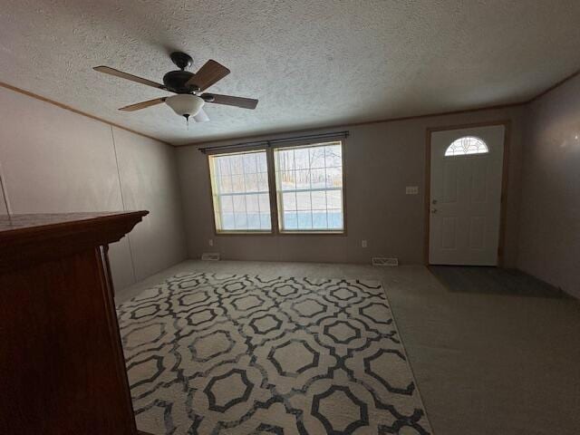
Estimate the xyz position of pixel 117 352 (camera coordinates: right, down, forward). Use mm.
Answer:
(-445, 349, 581)

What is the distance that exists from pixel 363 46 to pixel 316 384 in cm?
239

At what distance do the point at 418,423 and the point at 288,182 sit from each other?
3.25 meters

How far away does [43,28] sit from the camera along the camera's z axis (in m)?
1.38

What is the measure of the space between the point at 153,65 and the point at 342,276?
119 inches

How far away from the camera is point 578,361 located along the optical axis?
1.52 meters

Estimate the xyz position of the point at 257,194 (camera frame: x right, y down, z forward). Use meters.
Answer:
(-0.58, -0.41, 4.04)

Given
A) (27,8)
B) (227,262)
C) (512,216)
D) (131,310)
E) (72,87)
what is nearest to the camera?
(27,8)

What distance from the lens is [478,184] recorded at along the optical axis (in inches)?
122

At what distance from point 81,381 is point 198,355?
57.5 inches

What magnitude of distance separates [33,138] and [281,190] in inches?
116

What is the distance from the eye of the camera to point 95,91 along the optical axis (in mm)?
2162

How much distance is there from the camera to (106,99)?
7.59 feet

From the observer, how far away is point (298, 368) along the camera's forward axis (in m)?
1.58

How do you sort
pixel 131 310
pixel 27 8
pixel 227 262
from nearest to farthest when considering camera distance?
pixel 27 8
pixel 131 310
pixel 227 262

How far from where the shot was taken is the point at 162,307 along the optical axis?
8.15ft

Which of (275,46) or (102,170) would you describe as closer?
(275,46)

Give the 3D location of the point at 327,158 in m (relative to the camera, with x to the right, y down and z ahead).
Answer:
(0.61, -0.96, 3.66)

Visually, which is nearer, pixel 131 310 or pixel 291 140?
pixel 131 310

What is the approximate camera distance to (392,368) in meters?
1.53

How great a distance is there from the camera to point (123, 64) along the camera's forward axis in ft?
5.83

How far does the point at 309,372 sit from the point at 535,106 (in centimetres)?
390

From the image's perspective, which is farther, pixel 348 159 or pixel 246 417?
pixel 348 159
